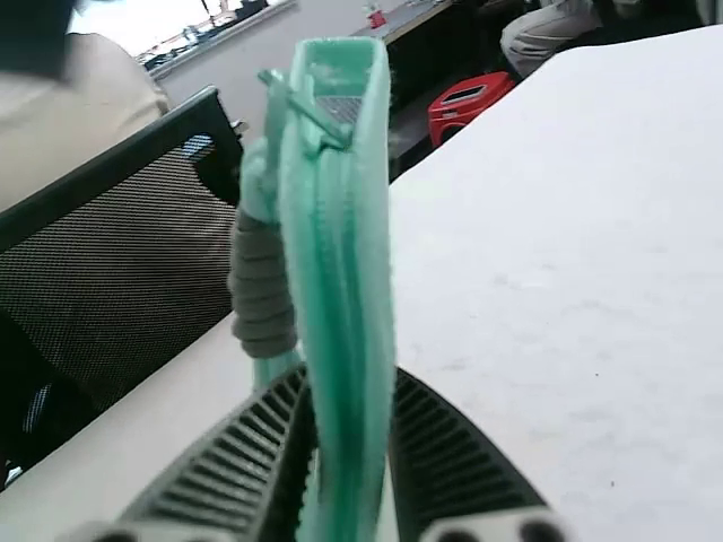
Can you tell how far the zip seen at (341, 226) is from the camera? 9.1 cm
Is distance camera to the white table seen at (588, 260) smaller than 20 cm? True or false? false
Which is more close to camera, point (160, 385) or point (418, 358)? point (418, 358)
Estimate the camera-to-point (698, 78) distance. 45.3 cm
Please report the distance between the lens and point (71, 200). 51.9 cm
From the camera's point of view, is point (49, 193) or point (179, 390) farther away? point (49, 193)
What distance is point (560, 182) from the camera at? 42.0 cm
